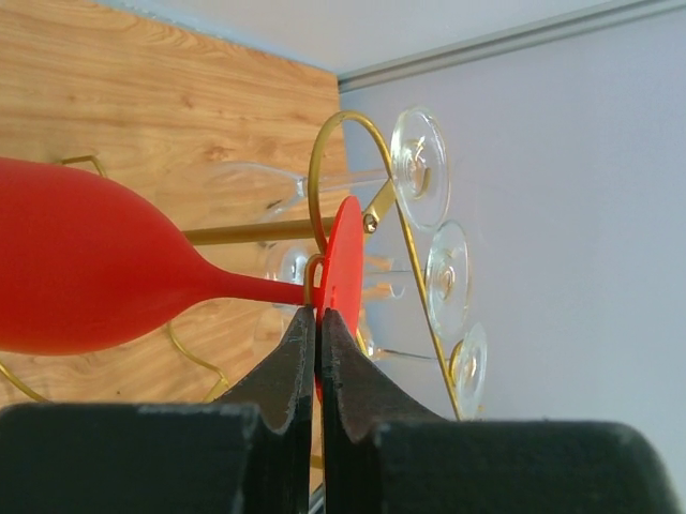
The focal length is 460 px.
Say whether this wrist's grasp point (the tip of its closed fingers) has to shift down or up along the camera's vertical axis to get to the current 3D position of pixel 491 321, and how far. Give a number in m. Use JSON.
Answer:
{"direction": "down", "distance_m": 0.103}

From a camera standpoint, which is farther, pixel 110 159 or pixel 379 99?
pixel 379 99

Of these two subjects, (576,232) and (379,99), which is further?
(379,99)

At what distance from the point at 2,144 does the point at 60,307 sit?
0.310 m

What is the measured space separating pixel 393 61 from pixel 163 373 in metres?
0.667

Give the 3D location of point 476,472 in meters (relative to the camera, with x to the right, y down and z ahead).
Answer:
(0.009, 0.015, 0.032)

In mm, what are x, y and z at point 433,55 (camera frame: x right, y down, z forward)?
(159, -356, 825)

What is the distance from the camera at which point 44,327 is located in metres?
0.156

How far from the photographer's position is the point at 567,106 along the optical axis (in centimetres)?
76.3

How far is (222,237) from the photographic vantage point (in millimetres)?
264

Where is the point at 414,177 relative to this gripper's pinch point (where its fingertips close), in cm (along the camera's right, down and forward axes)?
(4.6, -6.1, 10.1)

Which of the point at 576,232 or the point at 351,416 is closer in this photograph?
the point at 351,416

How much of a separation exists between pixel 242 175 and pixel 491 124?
452 millimetres

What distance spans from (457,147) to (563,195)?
19.8cm

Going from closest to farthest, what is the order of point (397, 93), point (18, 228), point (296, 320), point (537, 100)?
point (296, 320) < point (18, 228) < point (537, 100) < point (397, 93)

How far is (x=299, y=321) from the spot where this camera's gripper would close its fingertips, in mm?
26

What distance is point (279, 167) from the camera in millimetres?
717

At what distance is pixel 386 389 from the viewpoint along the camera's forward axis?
0.084 m

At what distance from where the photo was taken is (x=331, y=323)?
0.123 meters

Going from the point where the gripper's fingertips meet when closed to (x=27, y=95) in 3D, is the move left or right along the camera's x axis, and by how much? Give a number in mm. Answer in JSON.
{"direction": "left", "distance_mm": 269}

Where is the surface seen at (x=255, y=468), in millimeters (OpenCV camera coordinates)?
(-6, 15, 33)

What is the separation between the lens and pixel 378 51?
2.642 ft

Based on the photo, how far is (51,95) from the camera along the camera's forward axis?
1.349 ft

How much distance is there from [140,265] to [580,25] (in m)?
0.799

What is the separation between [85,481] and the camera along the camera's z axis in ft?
0.098

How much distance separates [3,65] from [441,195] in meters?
0.380

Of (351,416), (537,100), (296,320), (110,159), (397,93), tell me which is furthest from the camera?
(397,93)
